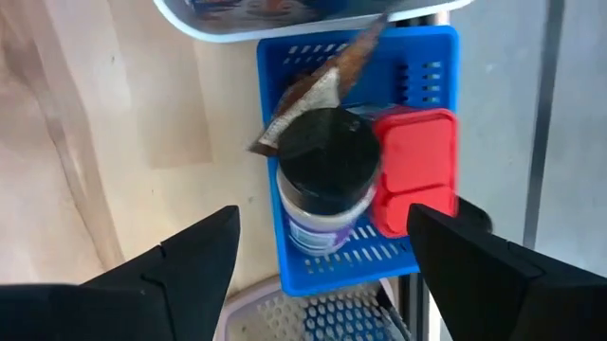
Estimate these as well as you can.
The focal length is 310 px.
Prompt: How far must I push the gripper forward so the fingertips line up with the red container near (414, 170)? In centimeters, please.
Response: about 5.1 centimeters

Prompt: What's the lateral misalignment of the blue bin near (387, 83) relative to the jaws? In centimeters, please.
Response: right: 5.1 centimeters

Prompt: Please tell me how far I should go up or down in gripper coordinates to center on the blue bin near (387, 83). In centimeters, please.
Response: up: 3.4 centimeters

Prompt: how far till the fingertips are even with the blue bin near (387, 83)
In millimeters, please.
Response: about 136 millimeters

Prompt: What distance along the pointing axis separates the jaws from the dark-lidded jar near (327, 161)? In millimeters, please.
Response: about 19 millimeters

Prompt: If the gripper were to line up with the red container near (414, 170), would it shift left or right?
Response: right

